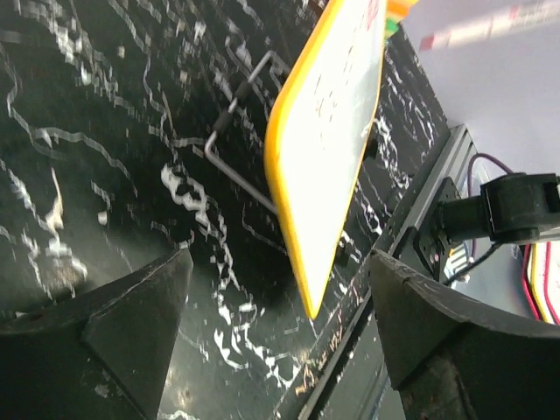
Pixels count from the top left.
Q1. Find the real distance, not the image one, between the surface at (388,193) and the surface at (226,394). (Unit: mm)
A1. Somewhere around 324 millimeters.

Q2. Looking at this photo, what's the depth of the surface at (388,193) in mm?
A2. It's about 460 millimeters away.

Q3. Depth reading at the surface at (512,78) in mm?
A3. About 627 millimeters from the camera.

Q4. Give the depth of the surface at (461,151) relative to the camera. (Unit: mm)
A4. The depth is 674 millimeters.

